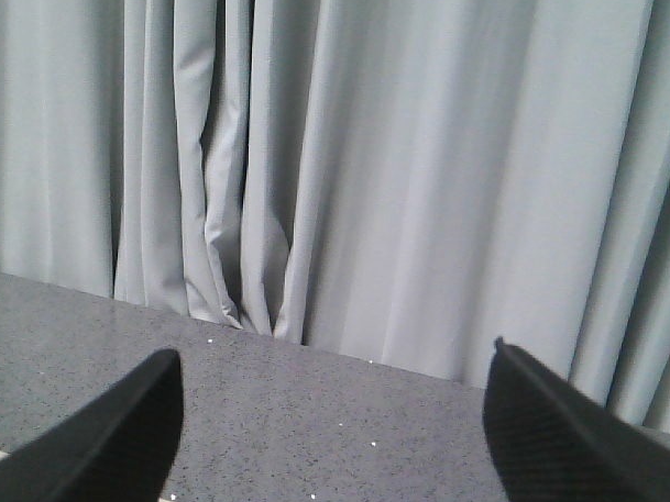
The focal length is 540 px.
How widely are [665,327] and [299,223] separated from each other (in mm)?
454

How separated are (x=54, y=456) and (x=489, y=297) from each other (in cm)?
66.1

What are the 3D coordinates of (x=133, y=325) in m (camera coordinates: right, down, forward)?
(-0.269, 0.100, 0.730)

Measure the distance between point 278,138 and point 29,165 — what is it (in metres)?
0.40

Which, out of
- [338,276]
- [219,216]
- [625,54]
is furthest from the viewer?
[338,276]

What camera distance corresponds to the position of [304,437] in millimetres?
561

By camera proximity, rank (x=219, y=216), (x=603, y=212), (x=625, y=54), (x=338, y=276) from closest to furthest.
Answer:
1. (x=625, y=54)
2. (x=603, y=212)
3. (x=219, y=216)
4. (x=338, y=276)

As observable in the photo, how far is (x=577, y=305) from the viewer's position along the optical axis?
2.106 feet

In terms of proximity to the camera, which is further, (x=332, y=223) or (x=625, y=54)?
(x=332, y=223)

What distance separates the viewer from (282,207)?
702mm

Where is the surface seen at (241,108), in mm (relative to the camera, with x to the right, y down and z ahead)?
(-114, -174, 653)

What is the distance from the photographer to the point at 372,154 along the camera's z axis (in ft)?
2.22

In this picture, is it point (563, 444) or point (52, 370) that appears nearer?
point (563, 444)

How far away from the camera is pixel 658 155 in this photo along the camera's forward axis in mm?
583

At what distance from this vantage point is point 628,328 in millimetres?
668

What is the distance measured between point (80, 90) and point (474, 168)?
1.697ft

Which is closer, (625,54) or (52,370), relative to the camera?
(625,54)

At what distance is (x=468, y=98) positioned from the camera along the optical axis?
0.61 metres

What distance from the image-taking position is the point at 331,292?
0.74 metres

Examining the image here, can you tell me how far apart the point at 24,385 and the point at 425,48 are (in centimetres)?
57.0

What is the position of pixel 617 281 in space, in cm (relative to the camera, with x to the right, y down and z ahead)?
(32.9, 3.6, 62.9)

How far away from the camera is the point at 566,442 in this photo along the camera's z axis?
84 mm

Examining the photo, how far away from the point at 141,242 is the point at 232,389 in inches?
10.20
